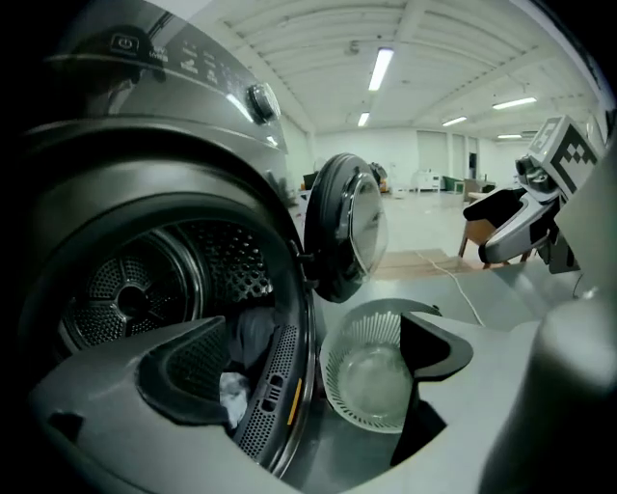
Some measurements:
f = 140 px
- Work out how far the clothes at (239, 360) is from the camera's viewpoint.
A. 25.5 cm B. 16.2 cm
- A.
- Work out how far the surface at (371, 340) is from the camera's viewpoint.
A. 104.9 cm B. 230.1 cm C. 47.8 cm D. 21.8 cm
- C.
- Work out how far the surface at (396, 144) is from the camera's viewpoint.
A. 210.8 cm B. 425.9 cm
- B.
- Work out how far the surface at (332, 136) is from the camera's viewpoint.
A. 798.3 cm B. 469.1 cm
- B.
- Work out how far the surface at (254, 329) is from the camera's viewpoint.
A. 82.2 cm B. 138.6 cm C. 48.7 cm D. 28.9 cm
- D.
